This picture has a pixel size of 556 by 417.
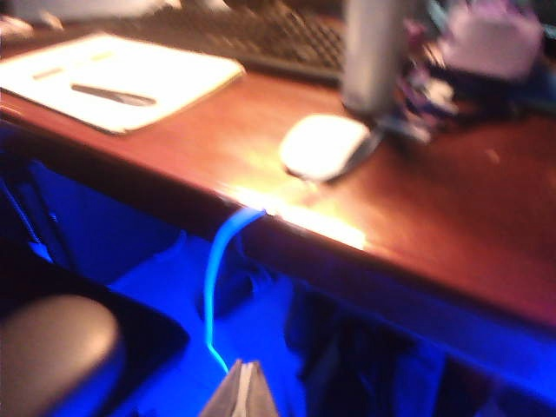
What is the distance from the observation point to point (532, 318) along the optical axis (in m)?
0.24

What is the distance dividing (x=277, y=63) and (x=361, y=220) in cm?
32.6

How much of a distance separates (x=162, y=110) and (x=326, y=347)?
78.8 centimetres

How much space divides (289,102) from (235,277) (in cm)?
78.0

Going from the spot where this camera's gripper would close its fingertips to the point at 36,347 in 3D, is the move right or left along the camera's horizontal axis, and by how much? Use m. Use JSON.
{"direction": "left", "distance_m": 0.166}

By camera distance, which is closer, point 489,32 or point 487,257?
point 487,257

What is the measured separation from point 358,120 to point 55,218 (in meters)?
0.89

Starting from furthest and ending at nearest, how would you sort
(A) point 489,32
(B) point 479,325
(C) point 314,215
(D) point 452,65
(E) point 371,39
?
(D) point 452,65 > (A) point 489,32 > (E) point 371,39 > (C) point 314,215 > (B) point 479,325

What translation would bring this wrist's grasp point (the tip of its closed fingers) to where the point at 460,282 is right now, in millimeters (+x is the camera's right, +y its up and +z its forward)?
(124, -10, 164)

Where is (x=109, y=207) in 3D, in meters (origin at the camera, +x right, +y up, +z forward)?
(-0.503, 0.006, 1.128)

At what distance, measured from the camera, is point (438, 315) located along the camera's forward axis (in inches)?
10.68

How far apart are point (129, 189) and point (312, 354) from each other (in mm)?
810

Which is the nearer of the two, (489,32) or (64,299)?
(64,299)

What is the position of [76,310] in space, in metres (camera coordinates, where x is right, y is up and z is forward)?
(-0.163, -0.079, 0.309)

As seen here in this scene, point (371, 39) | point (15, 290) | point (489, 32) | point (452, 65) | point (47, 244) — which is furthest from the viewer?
point (47, 244)

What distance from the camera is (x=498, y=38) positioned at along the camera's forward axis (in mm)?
461

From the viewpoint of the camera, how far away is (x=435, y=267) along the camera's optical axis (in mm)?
270

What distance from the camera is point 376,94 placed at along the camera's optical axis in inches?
17.62

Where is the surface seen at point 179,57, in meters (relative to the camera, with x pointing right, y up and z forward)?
(-0.155, 0.223, 0.581)

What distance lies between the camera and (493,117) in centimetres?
44.4

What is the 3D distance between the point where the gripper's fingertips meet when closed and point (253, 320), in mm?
1118

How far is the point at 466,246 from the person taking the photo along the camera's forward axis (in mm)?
284

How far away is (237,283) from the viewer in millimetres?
1182

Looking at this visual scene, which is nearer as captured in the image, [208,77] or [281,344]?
[208,77]

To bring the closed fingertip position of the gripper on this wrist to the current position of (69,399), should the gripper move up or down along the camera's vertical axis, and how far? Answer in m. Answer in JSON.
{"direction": "down", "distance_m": 0.087}

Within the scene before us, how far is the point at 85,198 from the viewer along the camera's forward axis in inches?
41.79

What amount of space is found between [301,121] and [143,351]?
0.34 metres
